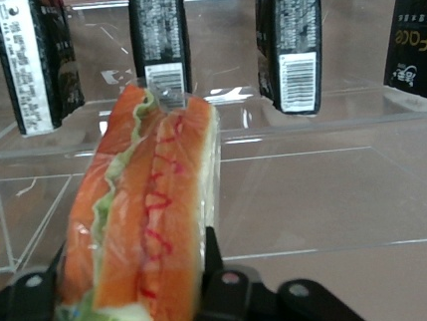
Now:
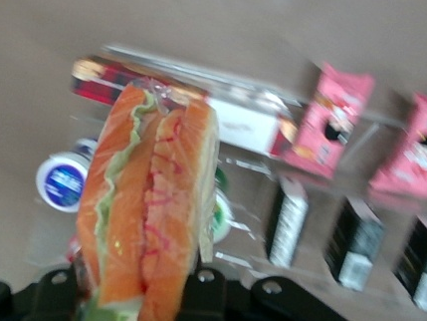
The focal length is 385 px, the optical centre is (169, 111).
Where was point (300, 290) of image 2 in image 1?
on the gripper
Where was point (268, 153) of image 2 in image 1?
out of view
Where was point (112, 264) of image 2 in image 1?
moved
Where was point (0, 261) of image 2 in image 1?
out of view
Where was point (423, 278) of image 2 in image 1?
[279, 62]
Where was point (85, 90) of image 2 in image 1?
out of view
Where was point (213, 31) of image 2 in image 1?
out of view
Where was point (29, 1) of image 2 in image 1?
out of view
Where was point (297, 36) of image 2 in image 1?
out of view
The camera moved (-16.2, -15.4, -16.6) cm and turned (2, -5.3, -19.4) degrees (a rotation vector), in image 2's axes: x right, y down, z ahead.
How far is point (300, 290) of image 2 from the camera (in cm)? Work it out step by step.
Same point in image 1: it moves with the camera, so can't triangulate
Depth ~ 10.1 cm
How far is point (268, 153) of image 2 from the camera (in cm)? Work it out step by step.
Same point in image 1: out of view, so can't triangulate
Depth ~ 39.2 cm
